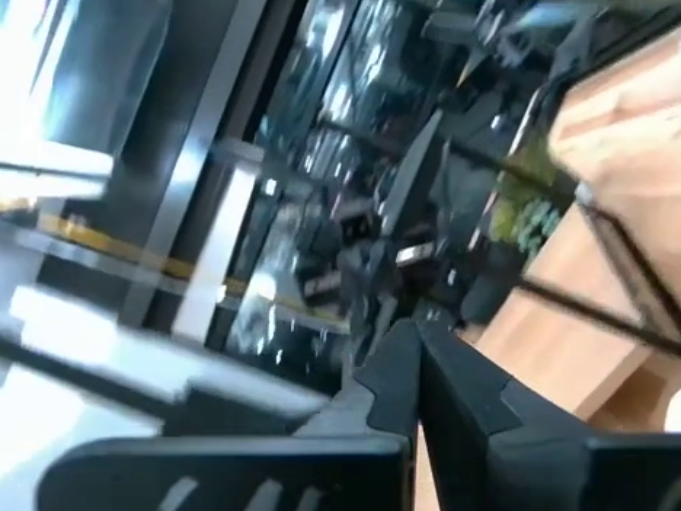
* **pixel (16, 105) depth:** 2.67 meters
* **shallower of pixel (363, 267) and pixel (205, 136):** Pixel (363, 267)
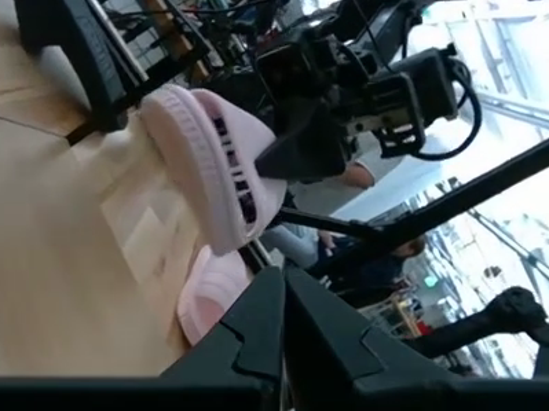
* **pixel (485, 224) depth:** 4.50 meters
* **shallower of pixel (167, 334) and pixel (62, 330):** Pixel (62, 330)
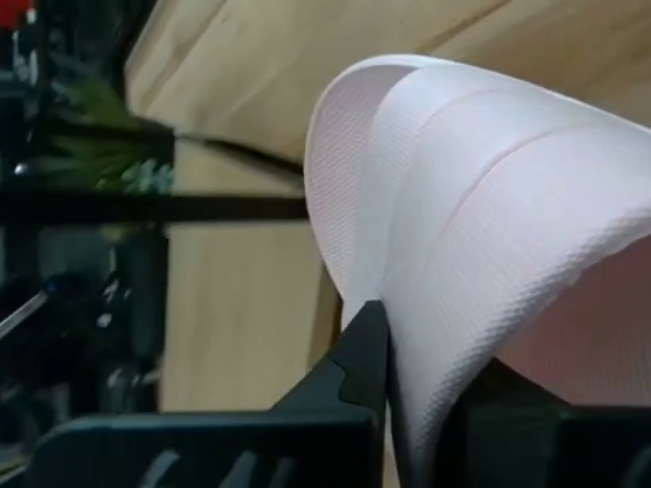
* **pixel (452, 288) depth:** 0.07 meters
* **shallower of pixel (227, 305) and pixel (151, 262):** Pixel (227, 305)
